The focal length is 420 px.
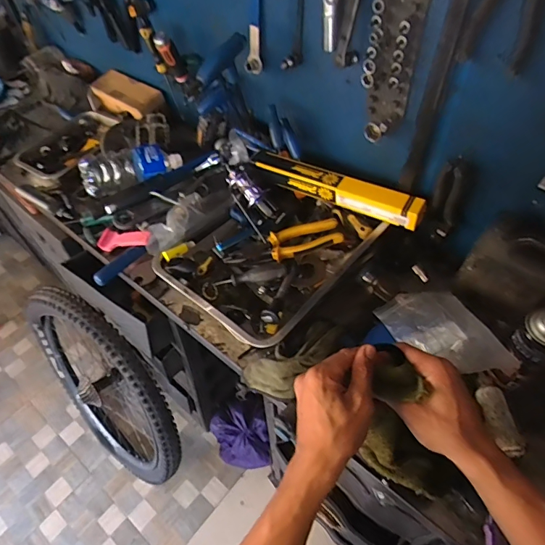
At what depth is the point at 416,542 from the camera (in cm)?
73.7

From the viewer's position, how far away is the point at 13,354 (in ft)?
5.542

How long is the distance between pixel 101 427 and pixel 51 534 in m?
0.329

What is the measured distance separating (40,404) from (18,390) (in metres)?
0.121

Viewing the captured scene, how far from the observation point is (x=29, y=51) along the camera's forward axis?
1.253m

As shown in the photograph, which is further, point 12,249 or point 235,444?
point 12,249

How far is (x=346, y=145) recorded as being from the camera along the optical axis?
79.8 centimetres

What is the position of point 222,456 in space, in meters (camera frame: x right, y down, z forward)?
(-0.170, 0.619, 1.400)

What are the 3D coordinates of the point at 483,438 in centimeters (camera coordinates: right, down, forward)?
(19.7, 15.4, 38.7)

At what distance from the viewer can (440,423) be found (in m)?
0.392

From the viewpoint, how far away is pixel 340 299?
2.515ft

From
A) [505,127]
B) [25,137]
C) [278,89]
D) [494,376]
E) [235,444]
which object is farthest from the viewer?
[235,444]

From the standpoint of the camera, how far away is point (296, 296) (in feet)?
2.376

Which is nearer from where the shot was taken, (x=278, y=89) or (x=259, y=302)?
(x=259, y=302)

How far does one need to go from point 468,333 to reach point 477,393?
0.090 metres

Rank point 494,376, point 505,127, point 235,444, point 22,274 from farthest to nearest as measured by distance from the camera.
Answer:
1. point 22,274
2. point 235,444
3. point 494,376
4. point 505,127

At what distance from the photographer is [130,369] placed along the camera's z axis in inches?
39.67

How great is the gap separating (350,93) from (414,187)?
0.197 metres

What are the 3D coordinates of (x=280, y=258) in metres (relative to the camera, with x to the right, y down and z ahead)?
(0.014, -0.024, 0.711)

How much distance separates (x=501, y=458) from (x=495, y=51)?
18.70 inches

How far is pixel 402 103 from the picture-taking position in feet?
2.149

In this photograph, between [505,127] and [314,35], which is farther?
[314,35]

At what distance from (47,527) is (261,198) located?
128.1 centimetres
